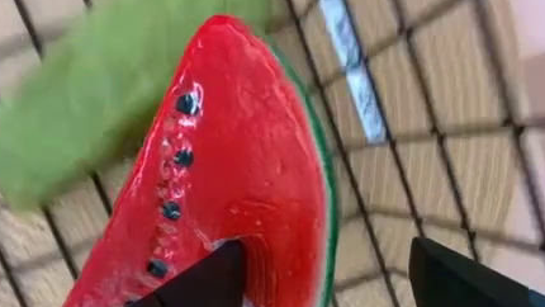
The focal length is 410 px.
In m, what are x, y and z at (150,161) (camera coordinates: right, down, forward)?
(-0.032, 0.002, 0.108)

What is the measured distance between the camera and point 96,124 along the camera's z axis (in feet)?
0.447

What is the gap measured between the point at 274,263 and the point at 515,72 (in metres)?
0.139

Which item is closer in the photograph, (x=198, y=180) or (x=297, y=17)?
(x=198, y=180)

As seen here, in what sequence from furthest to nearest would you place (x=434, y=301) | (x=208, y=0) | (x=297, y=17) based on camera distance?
(x=297, y=17), (x=208, y=0), (x=434, y=301)

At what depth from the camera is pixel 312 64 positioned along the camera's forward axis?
0.172 metres

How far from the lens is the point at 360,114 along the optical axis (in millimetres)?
172

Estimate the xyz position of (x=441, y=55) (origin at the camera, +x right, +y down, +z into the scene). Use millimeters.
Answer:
(71, -41, 171)

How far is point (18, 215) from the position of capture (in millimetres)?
176

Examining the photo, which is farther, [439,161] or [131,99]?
[439,161]

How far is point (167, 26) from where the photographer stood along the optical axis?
0.433 feet

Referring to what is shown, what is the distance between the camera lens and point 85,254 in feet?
0.577

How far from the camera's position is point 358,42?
0.171 m

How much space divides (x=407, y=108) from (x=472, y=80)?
3.0 centimetres

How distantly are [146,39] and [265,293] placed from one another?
0.280 ft

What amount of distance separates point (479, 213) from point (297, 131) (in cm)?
11.8

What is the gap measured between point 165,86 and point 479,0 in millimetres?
132

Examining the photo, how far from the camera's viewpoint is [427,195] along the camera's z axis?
0.174 meters

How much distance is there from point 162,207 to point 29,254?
0.350 feet

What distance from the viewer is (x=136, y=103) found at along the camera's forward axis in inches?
5.27

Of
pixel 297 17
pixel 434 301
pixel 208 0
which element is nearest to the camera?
pixel 434 301

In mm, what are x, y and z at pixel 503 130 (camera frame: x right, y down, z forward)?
(99, -10, 173)

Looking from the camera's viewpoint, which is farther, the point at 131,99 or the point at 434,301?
the point at 131,99
